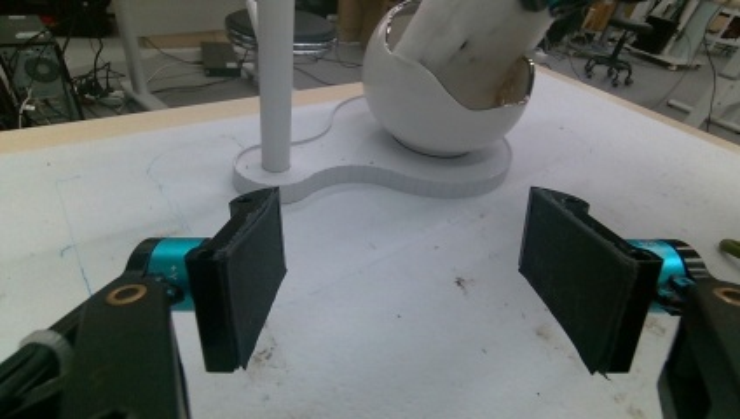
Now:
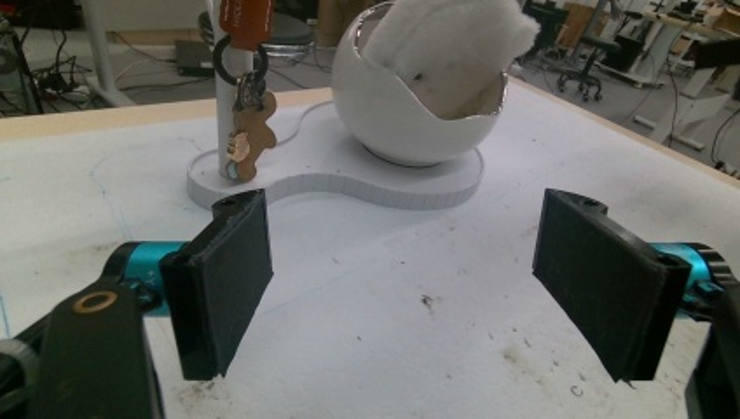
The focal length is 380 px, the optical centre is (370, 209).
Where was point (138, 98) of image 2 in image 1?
[169, 100]
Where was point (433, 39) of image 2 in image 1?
[461, 32]
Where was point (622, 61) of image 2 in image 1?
[654, 43]
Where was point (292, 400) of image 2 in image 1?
[341, 370]
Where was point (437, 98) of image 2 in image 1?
[465, 89]
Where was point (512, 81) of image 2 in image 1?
[538, 69]
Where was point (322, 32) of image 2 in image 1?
[342, 27]
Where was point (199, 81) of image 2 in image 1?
[225, 81]
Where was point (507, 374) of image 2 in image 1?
[539, 350]
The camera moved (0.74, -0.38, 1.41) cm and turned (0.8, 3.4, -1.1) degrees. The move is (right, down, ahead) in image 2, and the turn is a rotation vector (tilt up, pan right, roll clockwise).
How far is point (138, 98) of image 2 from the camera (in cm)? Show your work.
Same point in image 1: (169, 100)
Lens distortion: small
Without the rotation = (169, 100) rotated by (-0.8, -3.4, 1.1) degrees = (142, 98)
Disparity in x = 142 − 138 = 4 px, too small to triangulate
Estimated depth ≈ 160.9 cm
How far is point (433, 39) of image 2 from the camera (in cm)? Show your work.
Same point in image 1: (461, 32)
Lens distortion: small
Without the rotation = (461, 32) rotated by (-0.8, -3.4, 1.1) degrees = (440, 42)
Disparity in x = 440 − 433 = 7 px, too small to triangulate
Estimated depth ≈ 24.6 cm
